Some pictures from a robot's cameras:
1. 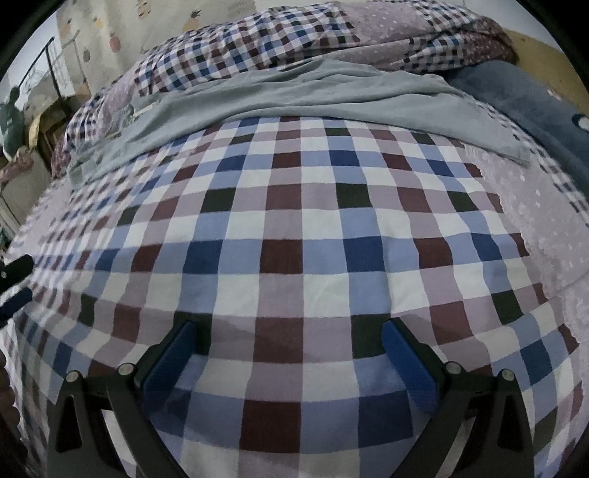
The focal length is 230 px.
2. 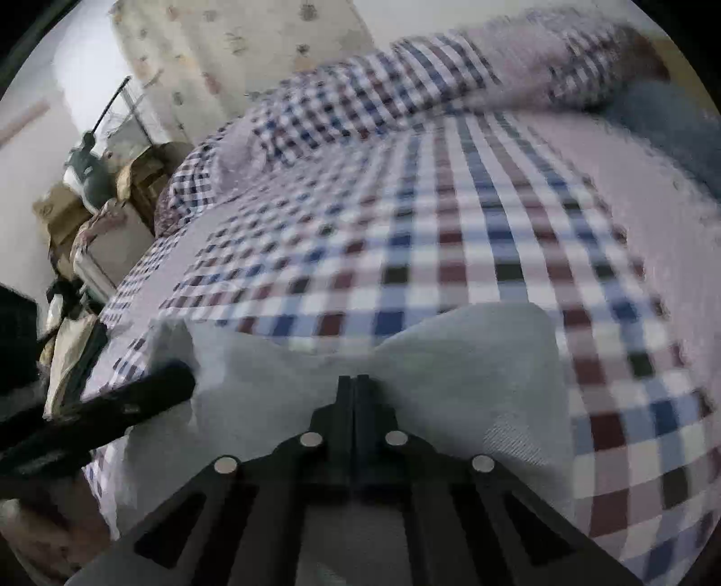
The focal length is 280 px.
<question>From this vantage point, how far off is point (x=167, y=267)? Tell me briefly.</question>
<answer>Estimated at 54.7cm.</answer>
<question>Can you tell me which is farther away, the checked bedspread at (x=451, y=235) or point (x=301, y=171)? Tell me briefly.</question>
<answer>Point (x=301, y=171), it's more distant.</answer>
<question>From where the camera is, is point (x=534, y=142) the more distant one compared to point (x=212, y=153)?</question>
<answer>nope</answer>
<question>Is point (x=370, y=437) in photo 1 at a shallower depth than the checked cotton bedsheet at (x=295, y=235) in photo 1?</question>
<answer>yep</answer>
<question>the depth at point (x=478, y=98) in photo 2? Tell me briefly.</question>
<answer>43.0cm.</answer>
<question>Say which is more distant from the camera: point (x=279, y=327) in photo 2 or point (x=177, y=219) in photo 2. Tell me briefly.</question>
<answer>Point (x=177, y=219) in photo 2 is farther.</answer>
